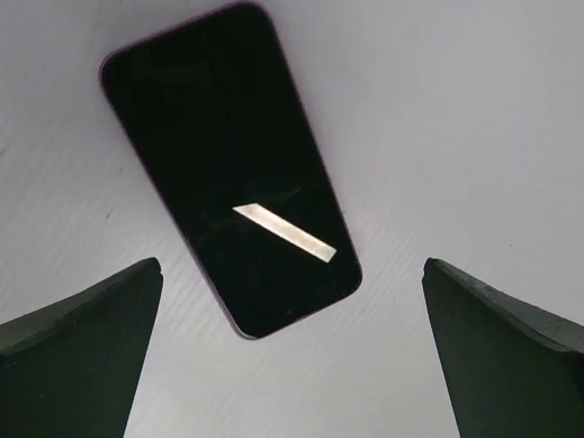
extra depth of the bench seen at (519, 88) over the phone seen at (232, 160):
30mm.
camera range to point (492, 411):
97mm.
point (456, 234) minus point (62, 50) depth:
80mm.
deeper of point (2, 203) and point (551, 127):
Point (551, 127).
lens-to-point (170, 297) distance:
214mm.
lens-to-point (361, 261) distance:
233mm.
